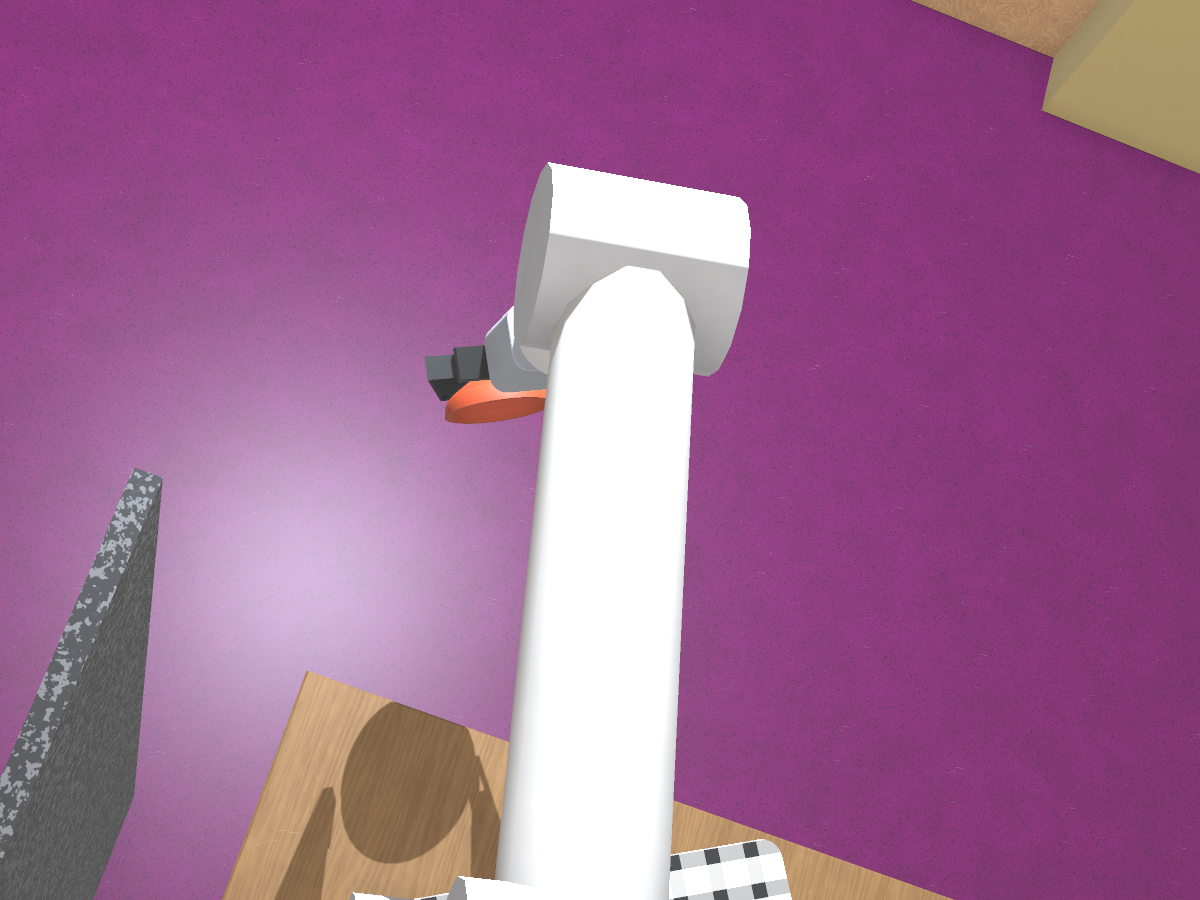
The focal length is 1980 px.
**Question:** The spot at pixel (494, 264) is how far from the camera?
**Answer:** 2.65 meters

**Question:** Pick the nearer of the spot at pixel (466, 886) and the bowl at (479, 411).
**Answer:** the spot at pixel (466, 886)

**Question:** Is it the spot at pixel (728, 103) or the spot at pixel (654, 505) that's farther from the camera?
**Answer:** the spot at pixel (728, 103)

